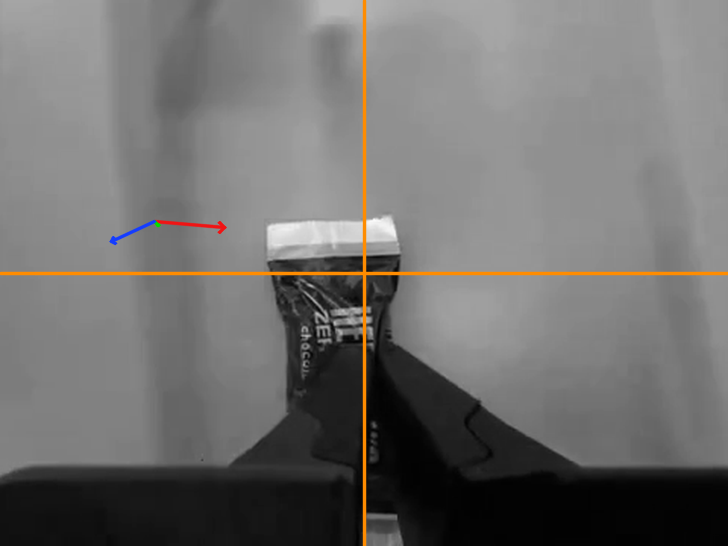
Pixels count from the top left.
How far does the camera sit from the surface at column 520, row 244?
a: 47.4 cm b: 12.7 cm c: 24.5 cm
b
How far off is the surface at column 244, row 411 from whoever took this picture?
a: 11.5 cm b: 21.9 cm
a
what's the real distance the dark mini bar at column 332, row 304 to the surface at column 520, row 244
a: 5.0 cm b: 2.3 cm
a
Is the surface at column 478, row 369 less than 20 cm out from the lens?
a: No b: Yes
b
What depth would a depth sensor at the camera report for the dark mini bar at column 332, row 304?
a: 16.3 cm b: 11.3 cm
b
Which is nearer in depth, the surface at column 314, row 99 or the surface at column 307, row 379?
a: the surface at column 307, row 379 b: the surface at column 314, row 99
a
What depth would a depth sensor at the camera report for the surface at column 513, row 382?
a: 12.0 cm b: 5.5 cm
a
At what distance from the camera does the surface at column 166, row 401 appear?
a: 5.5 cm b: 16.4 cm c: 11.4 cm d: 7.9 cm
c
